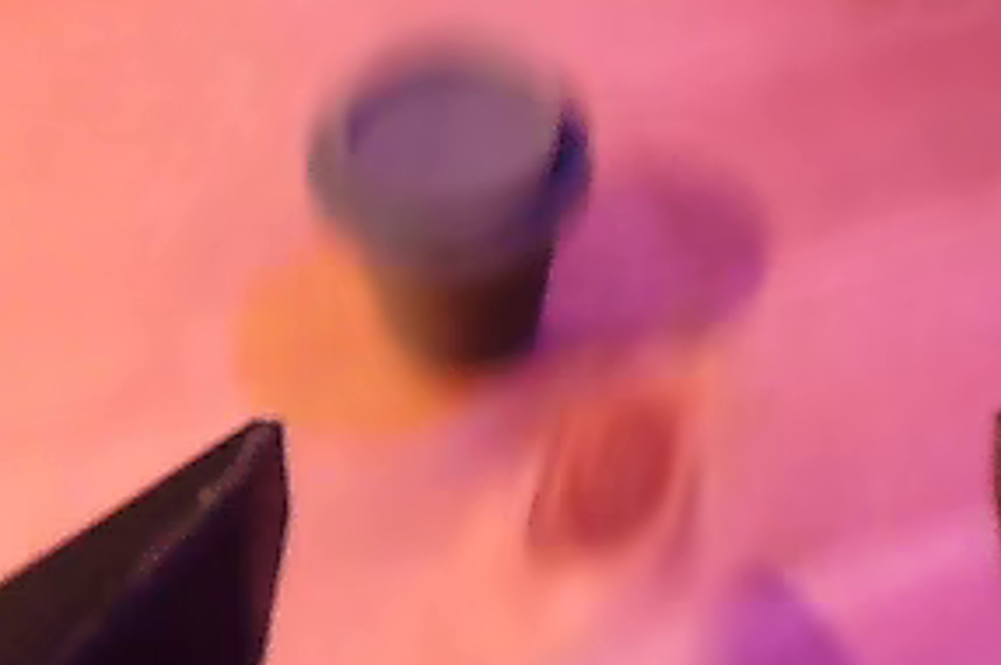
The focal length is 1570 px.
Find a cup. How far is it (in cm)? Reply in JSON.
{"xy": [456, 152], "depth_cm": 19.7}
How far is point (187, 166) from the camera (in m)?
0.252
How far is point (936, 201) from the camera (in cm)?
24.9
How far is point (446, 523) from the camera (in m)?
0.208
